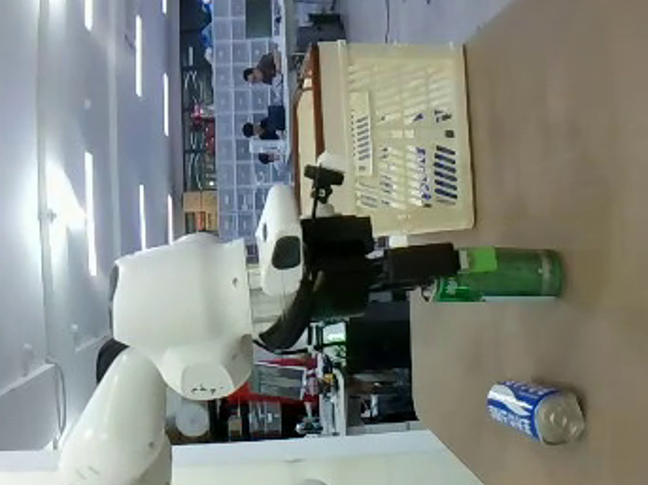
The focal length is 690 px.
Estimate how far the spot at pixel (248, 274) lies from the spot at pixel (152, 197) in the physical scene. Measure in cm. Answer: 524.0 cm
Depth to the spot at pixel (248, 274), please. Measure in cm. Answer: 55.7 cm
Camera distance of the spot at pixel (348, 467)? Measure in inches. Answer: 58.6 in
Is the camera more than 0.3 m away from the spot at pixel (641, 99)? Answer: yes
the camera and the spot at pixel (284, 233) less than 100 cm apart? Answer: yes
